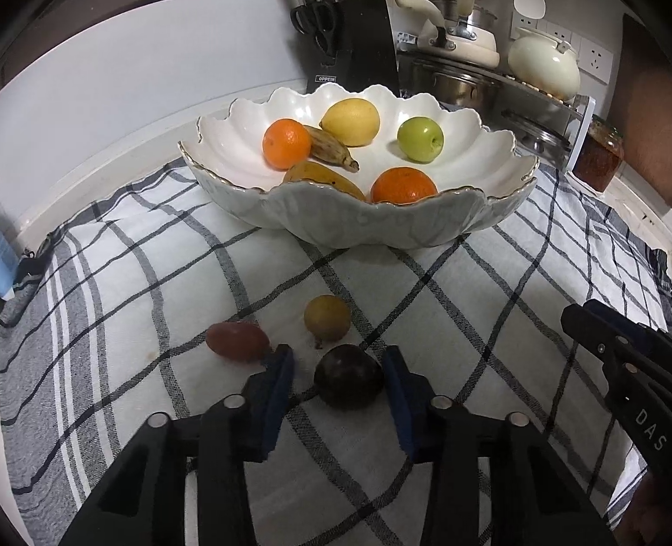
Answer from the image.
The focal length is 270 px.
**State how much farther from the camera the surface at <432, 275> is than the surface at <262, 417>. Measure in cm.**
9.4 cm

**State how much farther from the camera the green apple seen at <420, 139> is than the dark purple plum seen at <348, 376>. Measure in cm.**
12.7 cm

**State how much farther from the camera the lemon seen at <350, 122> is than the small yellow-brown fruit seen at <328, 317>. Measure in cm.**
12.0 cm

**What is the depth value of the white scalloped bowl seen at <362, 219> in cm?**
11.2 cm

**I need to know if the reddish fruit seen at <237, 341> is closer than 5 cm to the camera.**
no

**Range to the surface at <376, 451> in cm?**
9.6 cm

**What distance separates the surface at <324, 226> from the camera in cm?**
12.0 cm

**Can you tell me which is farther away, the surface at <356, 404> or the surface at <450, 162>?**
the surface at <450, 162>

